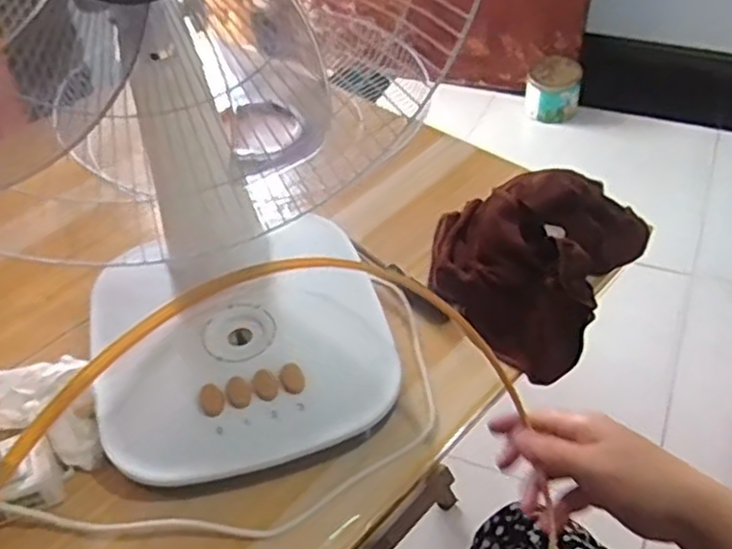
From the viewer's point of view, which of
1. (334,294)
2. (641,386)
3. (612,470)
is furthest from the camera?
(641,386)

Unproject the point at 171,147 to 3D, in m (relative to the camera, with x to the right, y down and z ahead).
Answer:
(-0.148, -0.096, 0.578)

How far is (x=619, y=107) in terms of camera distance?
215.7 centimetres

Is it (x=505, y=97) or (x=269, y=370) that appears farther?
(x=505, y=97)

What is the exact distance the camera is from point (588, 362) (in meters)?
1.354

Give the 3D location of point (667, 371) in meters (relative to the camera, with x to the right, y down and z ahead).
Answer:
(0.557, 0.180, 1.314)

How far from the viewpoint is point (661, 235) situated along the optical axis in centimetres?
202.5

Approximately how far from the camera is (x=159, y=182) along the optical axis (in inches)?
23.35

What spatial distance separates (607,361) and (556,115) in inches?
34.25

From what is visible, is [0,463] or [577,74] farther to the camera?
[577,74]

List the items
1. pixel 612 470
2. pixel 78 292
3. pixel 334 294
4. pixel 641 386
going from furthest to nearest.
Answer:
pixel 641 386 > pixel 78 292 > pixel 334 294 > pixel 612 470

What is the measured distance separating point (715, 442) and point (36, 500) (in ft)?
3.766

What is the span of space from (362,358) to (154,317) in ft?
0.578

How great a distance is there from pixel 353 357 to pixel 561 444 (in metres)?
0.198

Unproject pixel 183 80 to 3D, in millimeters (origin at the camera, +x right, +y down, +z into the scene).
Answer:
(-130, -137, 543)

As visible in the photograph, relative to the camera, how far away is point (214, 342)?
588 mm

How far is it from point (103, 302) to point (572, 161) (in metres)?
1.656

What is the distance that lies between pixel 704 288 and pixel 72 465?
1.203 metres

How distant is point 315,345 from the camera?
1.927ft

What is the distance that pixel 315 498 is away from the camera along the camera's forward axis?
543 mm

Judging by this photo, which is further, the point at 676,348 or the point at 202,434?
the point at 676,348

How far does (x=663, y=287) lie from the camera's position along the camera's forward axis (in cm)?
138.7

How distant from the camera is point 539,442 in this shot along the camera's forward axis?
1.511ft
